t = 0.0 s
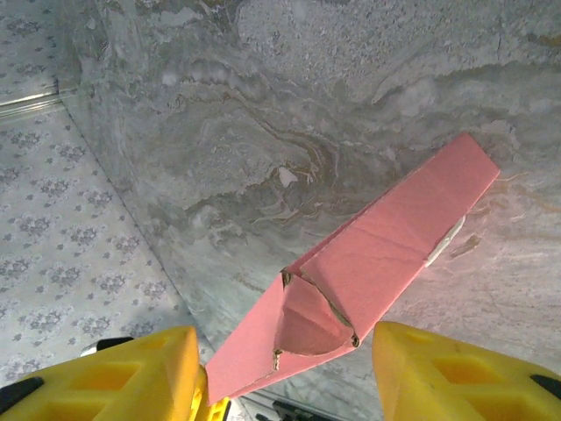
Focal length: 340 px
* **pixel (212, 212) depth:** 432 mm
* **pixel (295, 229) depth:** 322 mm
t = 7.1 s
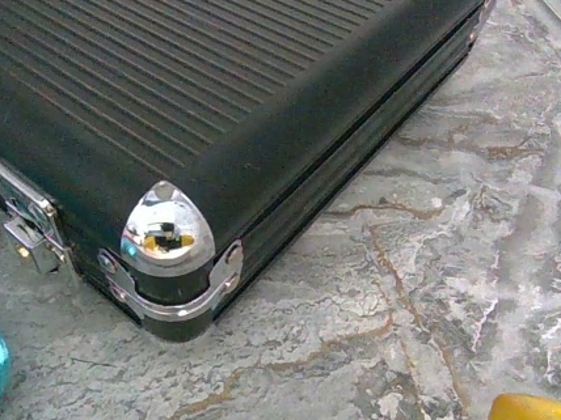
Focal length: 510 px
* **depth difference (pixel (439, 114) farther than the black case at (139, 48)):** 103 mm
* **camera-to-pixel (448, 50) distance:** 206 mm
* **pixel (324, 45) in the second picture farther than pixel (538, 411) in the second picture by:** 65 mm
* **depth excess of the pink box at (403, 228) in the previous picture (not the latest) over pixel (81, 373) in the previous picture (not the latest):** 59 mm
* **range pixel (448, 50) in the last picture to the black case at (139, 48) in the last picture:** 124 mm
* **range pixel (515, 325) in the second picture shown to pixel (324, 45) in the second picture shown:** 111 mm
